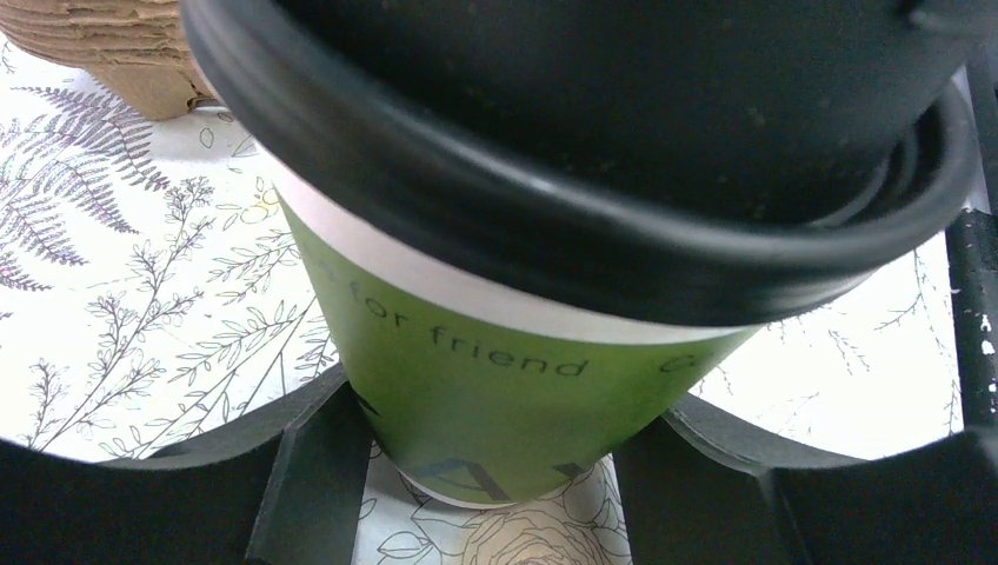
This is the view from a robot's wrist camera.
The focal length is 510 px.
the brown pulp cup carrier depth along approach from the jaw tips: 3.0 inches
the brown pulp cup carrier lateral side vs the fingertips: left
